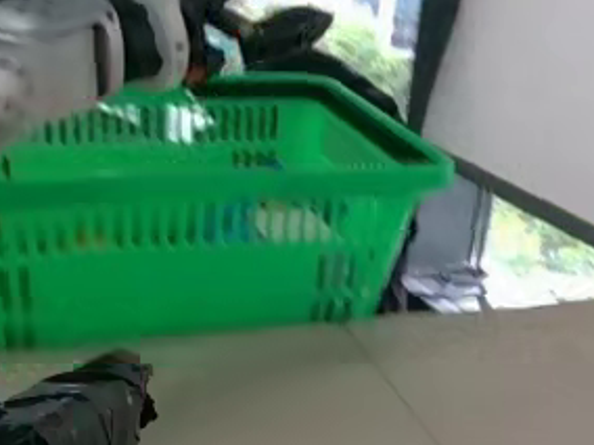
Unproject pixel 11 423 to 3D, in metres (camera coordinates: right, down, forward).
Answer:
(-0.026, 0.019, 0.075)

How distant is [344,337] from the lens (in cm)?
59.9

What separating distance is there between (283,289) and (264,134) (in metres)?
0.244

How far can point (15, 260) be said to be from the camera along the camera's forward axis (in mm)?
544

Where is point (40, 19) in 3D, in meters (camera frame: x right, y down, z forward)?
(-0.119, -0.093, 0.404)

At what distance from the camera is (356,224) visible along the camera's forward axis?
62.2cm

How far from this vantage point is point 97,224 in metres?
0.546

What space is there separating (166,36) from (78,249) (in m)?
0.164

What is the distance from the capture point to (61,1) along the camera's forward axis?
1.371ft

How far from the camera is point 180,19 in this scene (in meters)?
0.471

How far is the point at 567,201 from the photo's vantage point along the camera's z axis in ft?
3.567

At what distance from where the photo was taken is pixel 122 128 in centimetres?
78.6

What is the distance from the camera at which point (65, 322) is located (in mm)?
579

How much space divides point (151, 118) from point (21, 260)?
0.910 ft

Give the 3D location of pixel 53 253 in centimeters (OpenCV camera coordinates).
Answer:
(-15.9, 2.2, 54.9)
